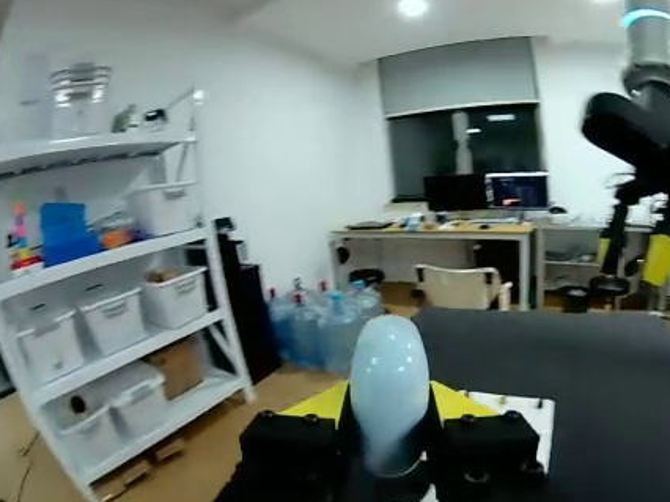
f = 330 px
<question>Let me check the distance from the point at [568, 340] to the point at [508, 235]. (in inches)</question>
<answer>67.5 in</answer>
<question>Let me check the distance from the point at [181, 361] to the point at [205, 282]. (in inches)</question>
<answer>17.3 in</answer>
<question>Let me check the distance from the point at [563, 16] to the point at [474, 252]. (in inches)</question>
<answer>87.3 in</answer>
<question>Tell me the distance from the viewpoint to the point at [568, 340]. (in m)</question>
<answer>0.544 m</answer>
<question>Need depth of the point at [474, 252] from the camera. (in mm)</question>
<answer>2608 mm</answer>
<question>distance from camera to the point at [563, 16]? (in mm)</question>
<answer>1651 mm</answer>
